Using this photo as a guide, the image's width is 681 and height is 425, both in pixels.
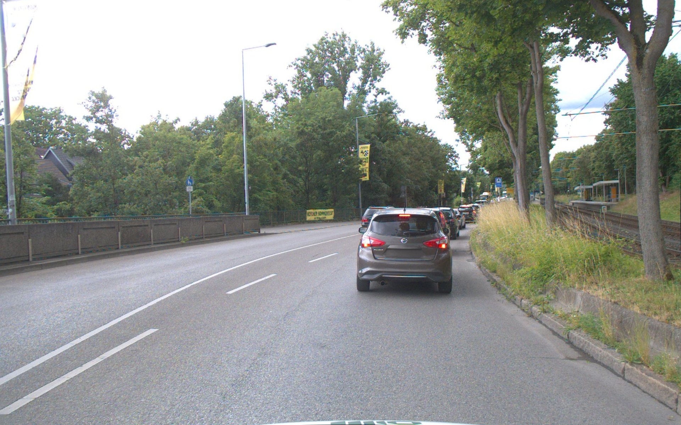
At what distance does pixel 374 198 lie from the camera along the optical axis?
64982mm

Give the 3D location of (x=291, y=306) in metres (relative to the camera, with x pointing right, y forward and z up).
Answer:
(-0.87, 9.08, -1.47)

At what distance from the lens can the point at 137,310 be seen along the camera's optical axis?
852cm

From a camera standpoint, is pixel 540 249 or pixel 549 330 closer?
pixel 549 330

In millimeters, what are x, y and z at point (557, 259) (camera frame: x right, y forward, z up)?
(3381, 9158, -767)

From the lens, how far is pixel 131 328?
7.36 metres

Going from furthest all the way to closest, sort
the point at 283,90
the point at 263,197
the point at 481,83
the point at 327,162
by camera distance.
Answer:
the point at 283,90
the point at 327,162
the point at 263,197
the point at 481,83

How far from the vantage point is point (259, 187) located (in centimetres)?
4416

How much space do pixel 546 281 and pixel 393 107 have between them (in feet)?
225

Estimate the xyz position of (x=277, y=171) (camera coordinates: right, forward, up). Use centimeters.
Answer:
(-662, 5495, 347)

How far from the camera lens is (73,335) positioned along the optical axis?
6967 millimetres

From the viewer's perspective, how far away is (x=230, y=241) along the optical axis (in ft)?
83.4

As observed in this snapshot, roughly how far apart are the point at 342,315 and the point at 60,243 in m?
10.5

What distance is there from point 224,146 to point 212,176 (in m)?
3.36

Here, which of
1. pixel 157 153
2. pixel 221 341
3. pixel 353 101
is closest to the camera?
pixel 221 341

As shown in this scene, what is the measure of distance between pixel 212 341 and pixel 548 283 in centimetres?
538

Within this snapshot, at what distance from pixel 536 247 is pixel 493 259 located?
9.85ft

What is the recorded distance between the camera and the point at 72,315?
8.22 metres

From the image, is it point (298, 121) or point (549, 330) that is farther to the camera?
point (298, 121)

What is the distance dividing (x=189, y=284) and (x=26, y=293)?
2.85m

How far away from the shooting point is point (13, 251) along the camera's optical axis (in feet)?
44.7

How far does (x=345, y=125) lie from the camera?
59.2 metres

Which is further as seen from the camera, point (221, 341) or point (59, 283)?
point (59, 283)
